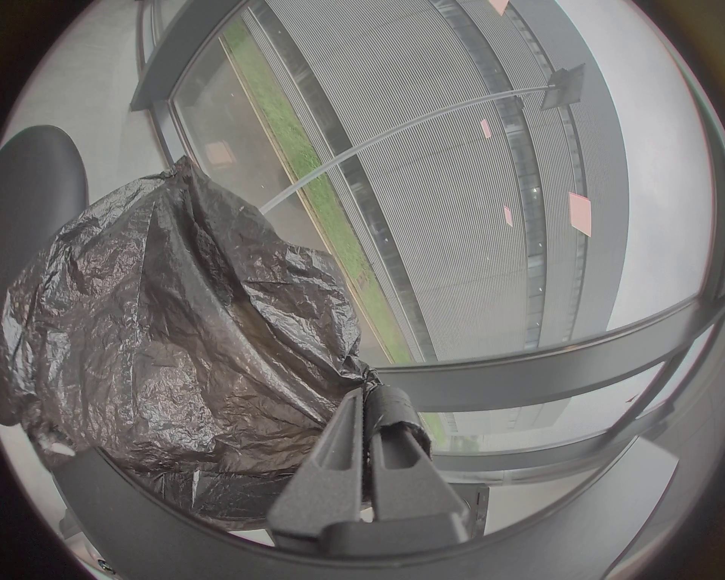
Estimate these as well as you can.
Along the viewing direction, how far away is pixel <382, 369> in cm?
About 77.2 centimetres
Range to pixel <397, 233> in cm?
About 48.5 centimetres
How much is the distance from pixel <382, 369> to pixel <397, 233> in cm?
About 55.1 centimetres
